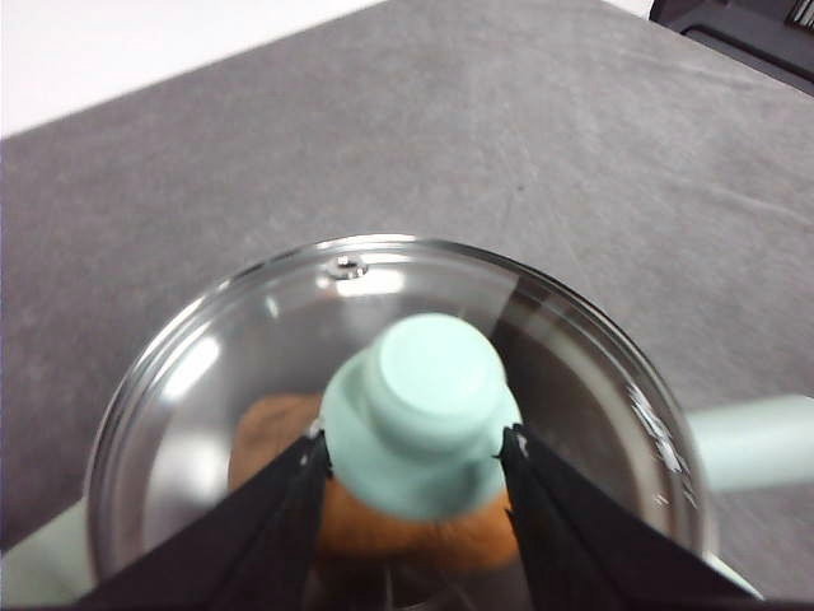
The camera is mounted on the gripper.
How far should the hand move laterally to line up with the lid at (272, 330)? [inches] Format: JSON Use signs: + is right. -> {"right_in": -1.8}
how far left right up down to get on the cracked orange-brown potato at (476, 540)
[inches] Format: JSON Use signs: + is right and down. -> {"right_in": 0.6, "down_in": 1.4}
Does the TCP fall short of the lid at (272, 330) after 4.2 in along its heading? Format: JSON -> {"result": false}
What depth would a depth sensor at the camera report for the cracked orange-brown potato at (476, 540)? [inches] Format: JSON -> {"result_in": 5.8}
